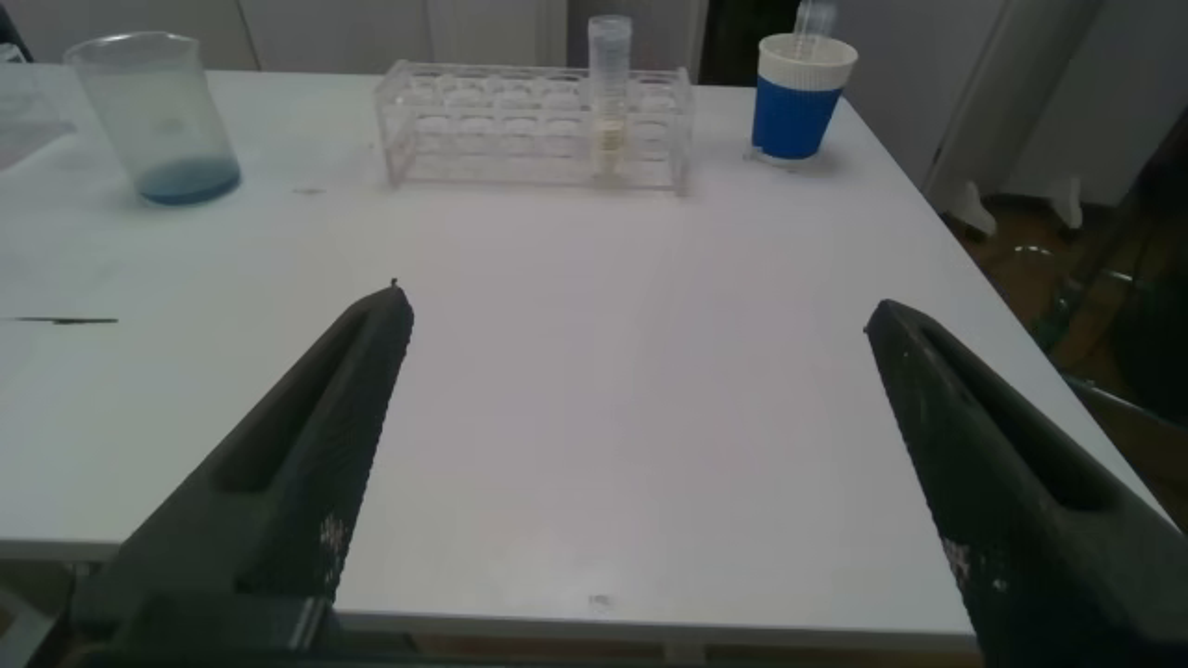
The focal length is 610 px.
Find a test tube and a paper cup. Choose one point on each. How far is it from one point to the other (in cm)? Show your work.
Test tube: pixel (617, 64), depth ≈ 43.8 cm
Paper cup: pixel (802, 84), depth ≈ 47.3 cm
Offset across the image ≈ 14.8 cm
Depth offset = 47.3 - 43.8 = 3.5 cm
Straight-line distance = √(offset across the image² + depth offset²) = √(14.8² + 3.5²) = 15.2 cm
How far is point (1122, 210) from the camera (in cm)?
93.8
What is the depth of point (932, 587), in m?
0.247
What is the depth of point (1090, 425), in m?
0.307
